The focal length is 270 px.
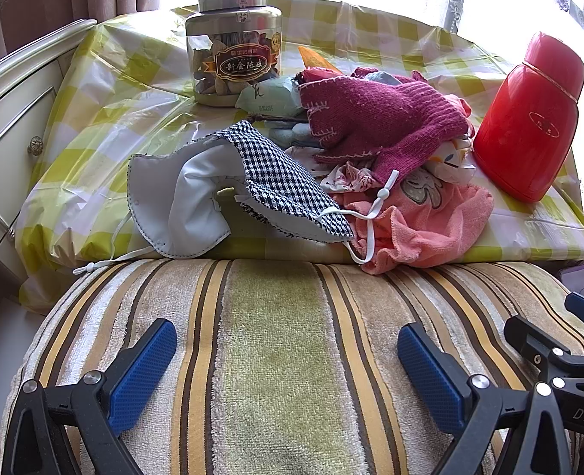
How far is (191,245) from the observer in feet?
0.56

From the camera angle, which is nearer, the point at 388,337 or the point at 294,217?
the point at 388,337

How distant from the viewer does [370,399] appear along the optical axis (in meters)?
0.08

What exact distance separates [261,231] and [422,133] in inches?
6.05

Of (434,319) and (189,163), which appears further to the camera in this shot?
(189,163)

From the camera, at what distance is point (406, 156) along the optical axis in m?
0.19

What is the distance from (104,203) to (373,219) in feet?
0.80

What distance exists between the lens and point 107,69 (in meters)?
0.27

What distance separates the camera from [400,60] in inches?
19.73

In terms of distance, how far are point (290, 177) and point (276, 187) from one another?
0.01 m

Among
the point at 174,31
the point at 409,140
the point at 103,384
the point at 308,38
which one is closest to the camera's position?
the point at 103,384

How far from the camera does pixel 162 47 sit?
1.067 feet

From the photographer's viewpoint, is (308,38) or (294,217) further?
(308,38)

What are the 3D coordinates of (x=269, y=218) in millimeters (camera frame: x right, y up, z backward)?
(-13, 11, -147)

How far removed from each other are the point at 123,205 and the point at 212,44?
8.96 inches

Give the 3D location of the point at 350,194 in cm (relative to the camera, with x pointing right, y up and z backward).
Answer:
(4.5, 3.4, -20.1)

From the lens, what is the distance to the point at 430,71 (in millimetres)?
477

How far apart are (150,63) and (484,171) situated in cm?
53.5

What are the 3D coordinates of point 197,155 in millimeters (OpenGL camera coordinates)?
(-64, 56, -167)

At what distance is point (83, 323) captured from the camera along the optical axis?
0.359ft

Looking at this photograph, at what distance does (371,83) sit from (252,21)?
179 millimetres

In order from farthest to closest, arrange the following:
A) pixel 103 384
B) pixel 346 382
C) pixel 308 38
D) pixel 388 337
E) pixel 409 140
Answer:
1. pixel 308 38
2. pixel 409 140
3. pixel 388 337
4. pixel 346 382
5. pixel 103 384

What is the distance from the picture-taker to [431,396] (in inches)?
2.89
